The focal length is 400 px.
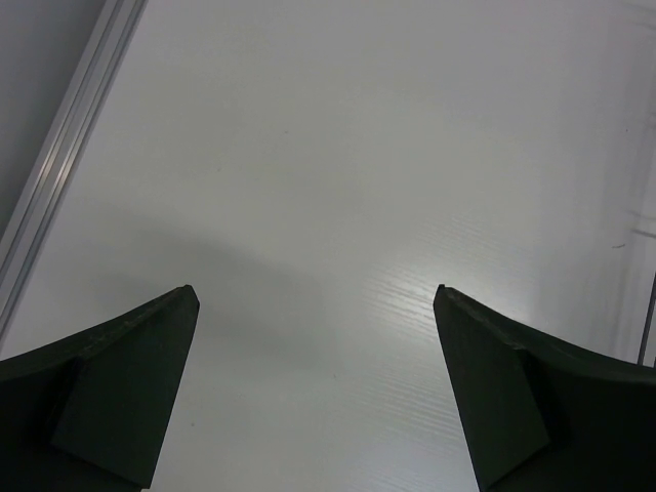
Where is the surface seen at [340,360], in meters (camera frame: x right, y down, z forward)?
(0.007, 0.093, 0.329)

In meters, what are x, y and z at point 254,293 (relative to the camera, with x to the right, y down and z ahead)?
(-0.064, 0.039, 0.334)

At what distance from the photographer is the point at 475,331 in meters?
0.11

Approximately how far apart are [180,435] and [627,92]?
1.588ft

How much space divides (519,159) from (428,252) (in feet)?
0.38

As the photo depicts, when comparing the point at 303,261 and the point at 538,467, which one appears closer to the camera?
the point at 538,467

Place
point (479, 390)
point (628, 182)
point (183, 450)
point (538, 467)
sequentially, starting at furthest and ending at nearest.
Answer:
1. point (628, 182)
2. point (183, 450)
3. point (479, 390)
4. point (538, 467)

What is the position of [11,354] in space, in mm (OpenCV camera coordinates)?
(-263, 88, 326)

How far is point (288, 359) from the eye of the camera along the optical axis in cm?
32.9

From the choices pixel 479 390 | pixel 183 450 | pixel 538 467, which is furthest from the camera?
pixel 183 450

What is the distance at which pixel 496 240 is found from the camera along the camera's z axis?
0.34 meters

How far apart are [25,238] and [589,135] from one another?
499 mm

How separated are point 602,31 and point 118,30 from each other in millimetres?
437

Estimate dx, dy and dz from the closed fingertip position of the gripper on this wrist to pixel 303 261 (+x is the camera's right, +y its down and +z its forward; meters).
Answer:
(-0.017, -0.006, 0.187)

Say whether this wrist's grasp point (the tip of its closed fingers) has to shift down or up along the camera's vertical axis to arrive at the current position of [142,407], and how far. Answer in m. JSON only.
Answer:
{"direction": "down", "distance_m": 0.025}

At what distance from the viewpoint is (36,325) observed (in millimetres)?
329

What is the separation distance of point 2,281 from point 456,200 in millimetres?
391

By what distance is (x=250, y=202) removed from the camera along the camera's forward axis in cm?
34.1

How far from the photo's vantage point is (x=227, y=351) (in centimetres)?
32.9

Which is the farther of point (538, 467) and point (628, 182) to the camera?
point (628, 182)

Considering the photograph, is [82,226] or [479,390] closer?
[479,390]

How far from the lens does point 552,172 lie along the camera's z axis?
0.35 m

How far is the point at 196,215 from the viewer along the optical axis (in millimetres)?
339

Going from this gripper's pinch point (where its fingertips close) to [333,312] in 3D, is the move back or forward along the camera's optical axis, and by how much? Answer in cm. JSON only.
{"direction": "forward", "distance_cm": 18.4}

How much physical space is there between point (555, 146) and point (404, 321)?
0.20m

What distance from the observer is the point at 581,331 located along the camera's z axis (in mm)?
334

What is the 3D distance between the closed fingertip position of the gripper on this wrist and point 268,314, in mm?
192
